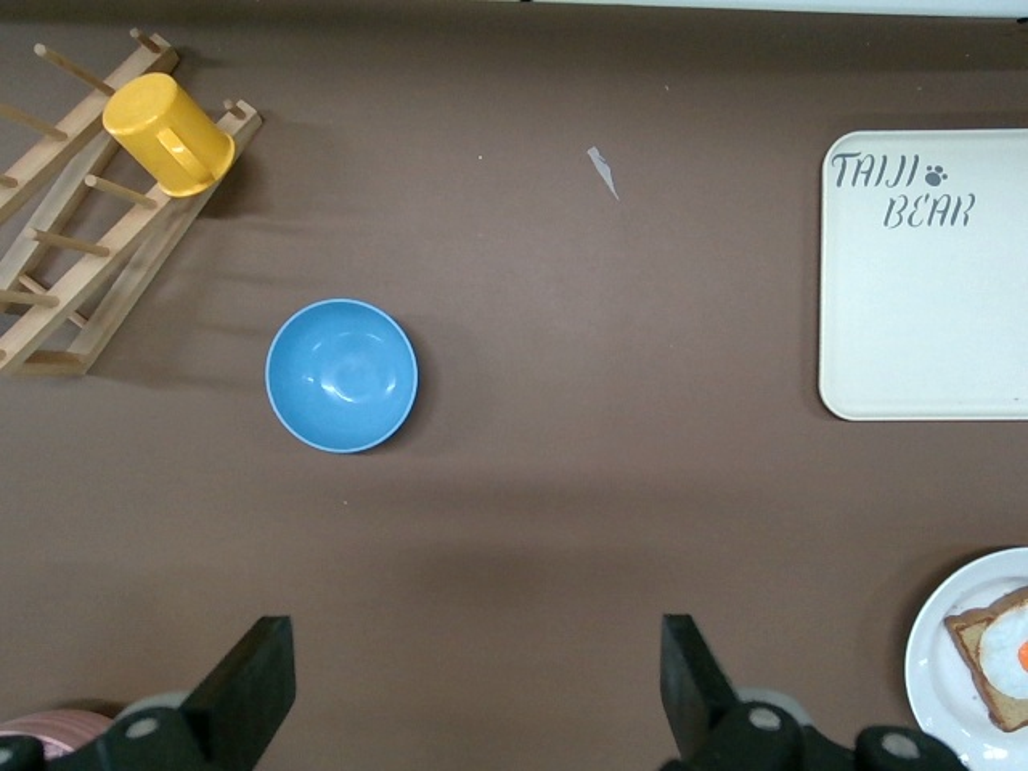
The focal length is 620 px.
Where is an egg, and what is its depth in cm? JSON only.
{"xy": [1004, 638], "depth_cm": 55.4}
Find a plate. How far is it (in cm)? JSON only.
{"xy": [926, 208], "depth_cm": 56.9}
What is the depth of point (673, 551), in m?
0.59
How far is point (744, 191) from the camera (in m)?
0.57
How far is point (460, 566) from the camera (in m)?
0.60
